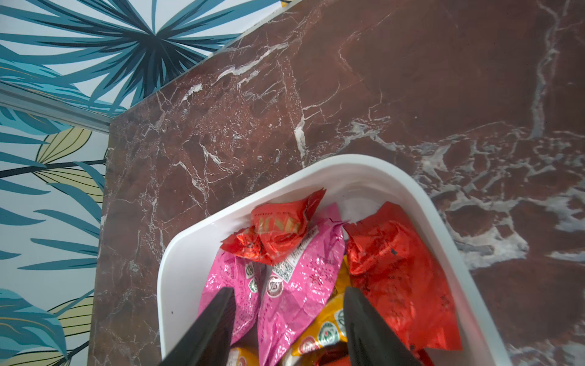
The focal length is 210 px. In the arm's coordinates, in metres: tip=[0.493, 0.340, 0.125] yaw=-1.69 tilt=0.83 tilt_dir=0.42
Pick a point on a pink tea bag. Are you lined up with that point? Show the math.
Pink tea bag: pixel (301, 281)
Going straight down, the gripper lands at: (327, 275)
Offset right in the image ≈ -0.021 m
Offset up in the image ≈ -0.007 m
Image right, in the arm's axes = (cos(yaw), sin(yaw)) = (cos(-1.69), sin(-1.69)) = (-0.119, -0.993)
Image up, in the arm's axes = (-sin(yaw), cos(yaw)) = (0.993, -0.119)
Move = offset right × image right + offset up × image up = -0.021 × (-0.119, -0.993) + (-0.007) × (0.993, -0.119) = (-0.004, 0.022) m
Goal = tip + move = (0.493, 0.340) + (-0.004, 0.022) = (0.489, 0.362) m
Length of the move = √((-0.004)² + 0.022²) = 0.022 m
Lined up (within 0.02 m)? 0.022 ≥ 0.02, so no
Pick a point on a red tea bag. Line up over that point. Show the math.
Red tea bag: pixel (395, 270)
Going straight down, the gripper lands at: (327, 275)
Offset right in the image ≈ 0.043 m
Offset up in the image ≈ 0.005 m
Image right, in the arm's axes = (cos(yaw), sin(yaw)) = (cos(-1.69), sin(-1.69)) = (-0.119, -0.993)
Image up, in the arm's axes = (-sin(yaw), cos(yaw)) = (0.993, -0.119)
Move = offset right × image right + offset up × image up = 0.043 × (-0.119, -0.993) + 0.005 × (0.993, -0.119) = (0.000, -0.043) m
Goal = tip + move = (0.493, 0.340) + (0.000, -0.043) = (0.493, 0.297) m
Length of the move = √(0.000² + (-0.043)²) = 0.043 m
Already lined up (within 0.02 m)? 0.043 ≥ 0.02, so no
